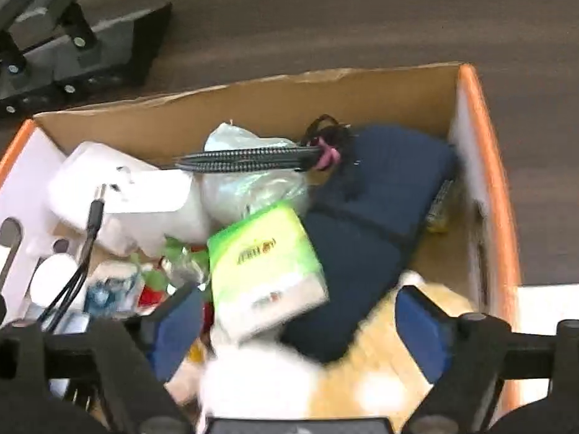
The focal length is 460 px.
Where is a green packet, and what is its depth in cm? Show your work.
Pixel: (266, 272)
Edge pixels: (213, 295), (312, 247)
Size in pixels = sqrt((312 - 213)^2 + (295 - 247)^2) = 110 px
Physical size: about 5.0 cm
Depth = focal length * physical size / size in pixels = 460 * 5.0 / 110 = 20.9 cm
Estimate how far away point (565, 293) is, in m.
0.215
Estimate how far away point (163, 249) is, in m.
0.276
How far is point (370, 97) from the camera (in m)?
0.275
